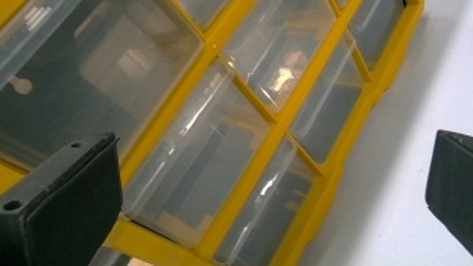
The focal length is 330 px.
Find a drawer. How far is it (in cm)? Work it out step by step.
Location: (181, 183)
Edges: (153, 228), (242, 94)
Size in pixels = √((242 − 153)² + (228 − 94)²) = 161 px
Actual size ≈ 10.9 cm
Distance from the camera = focal length × actual size ÷ size in pixels = 330 × 10.9 ÷ 161 = 22.3 cm
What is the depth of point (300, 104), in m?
0.281
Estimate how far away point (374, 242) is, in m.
0.289
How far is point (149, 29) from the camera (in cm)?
18.4
